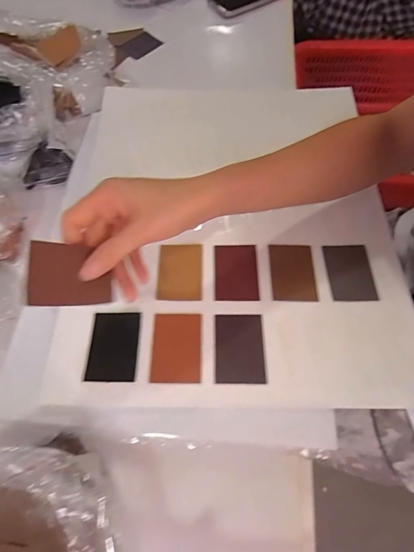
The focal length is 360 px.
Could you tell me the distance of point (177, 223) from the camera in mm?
291

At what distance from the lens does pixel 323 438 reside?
316 millimetres

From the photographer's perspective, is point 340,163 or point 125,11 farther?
point 125,11

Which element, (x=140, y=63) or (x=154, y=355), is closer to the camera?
(x=154, y=355)

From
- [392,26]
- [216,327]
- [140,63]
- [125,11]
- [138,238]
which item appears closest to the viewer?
[138,238]

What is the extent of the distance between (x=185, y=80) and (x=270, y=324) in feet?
1.749

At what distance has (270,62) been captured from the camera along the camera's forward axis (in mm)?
790

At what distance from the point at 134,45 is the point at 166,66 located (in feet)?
0.208

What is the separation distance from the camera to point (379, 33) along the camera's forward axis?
2.727 feet

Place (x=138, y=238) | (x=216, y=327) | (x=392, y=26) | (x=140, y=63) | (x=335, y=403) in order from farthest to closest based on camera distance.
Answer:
(x=392, y=26), (x=140, y=63), (x=216, y=327), (x=335, y=403), (x=138, y=238)

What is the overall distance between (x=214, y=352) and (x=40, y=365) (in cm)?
16.4

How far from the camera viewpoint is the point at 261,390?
1.083ft

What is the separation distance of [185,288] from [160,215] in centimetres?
11.3

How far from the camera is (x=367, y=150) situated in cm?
34.5

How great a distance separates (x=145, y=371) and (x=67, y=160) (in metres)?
0.306

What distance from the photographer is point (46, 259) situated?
26.7cm

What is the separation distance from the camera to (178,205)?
285 mm

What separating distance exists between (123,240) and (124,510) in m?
0.226

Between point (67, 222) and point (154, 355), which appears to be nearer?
point (67, 222)

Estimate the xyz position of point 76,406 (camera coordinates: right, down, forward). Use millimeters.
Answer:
(-115, 114, 322)

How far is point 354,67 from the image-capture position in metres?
0.742

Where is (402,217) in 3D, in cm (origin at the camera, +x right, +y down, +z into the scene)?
(27.4, -8.2, 50.6)

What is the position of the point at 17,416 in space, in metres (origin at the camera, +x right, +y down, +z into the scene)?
(-0.168, 0.124, 0.325)
